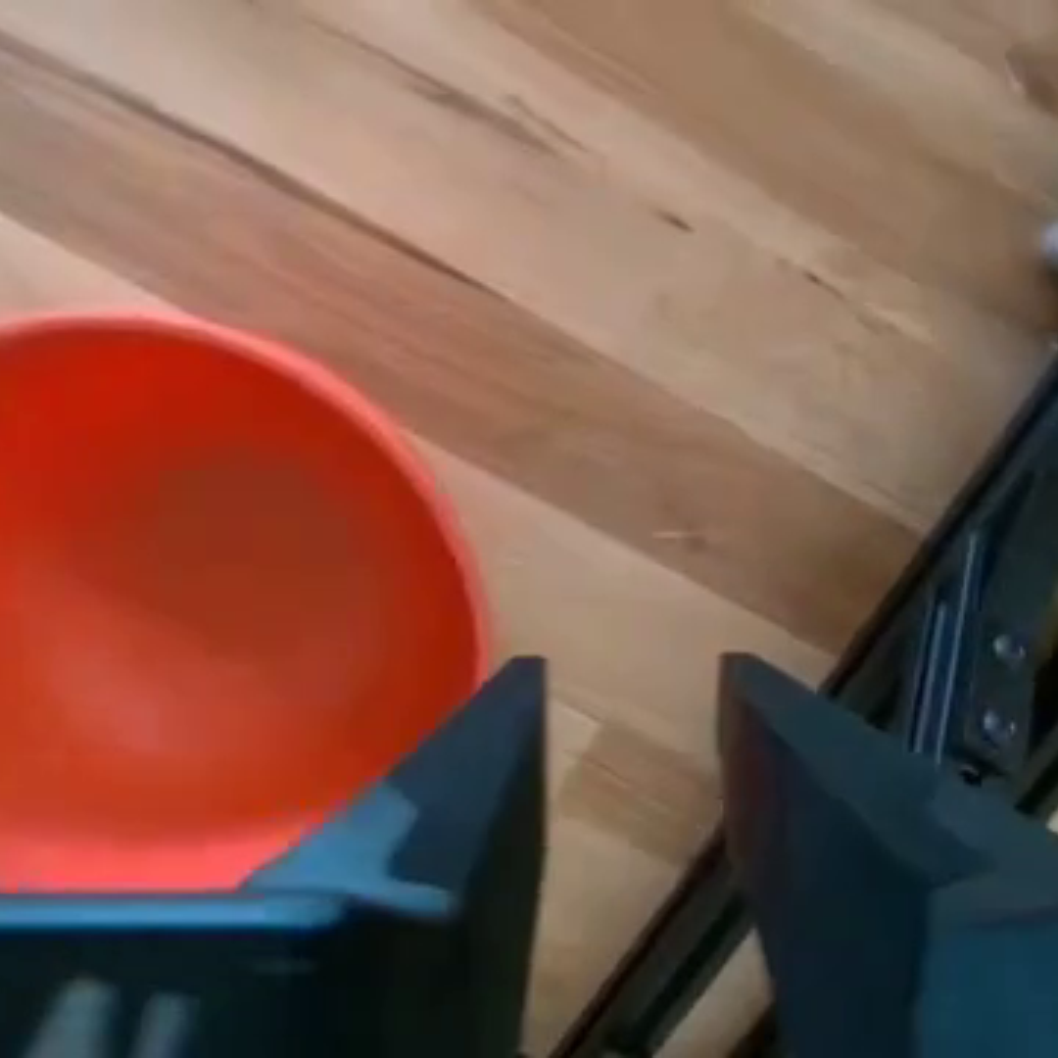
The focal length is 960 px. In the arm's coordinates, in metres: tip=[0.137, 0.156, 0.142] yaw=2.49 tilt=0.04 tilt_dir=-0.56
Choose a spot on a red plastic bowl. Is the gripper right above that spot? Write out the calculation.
Red plastic bowl: pixel (139, 615)
Going straight down, the gripper lands at: (615, 394)
Gap right in the image ≈ -0.130 m
Gap up in the image ≈ -0.057 m
Image right, in the arm's axes = (cos(yaw), sin(yaw)) = (cos(2.49), sin(2.49)) = (-0.795, 0.606)
Image up, in the arm's axes = (-sin(yaw), cos(yaw)) = (-0.606, -0.795)
Move = gap right × image right + gap up × image up = -0.130 × (-0.795, 0.606) + (-0.057) × (-0.606, -0.795) = (0.138, -0.033) m
New position = tip + move = (0.137, 0.156) + (0.138, -0.033) = (0.275, 0.123) m
Distance to move = √(0.138² + (-0.033)²) = 0.142 m
Lined up (within 0.02 m)? 0.142 ≥ 0.02, so no
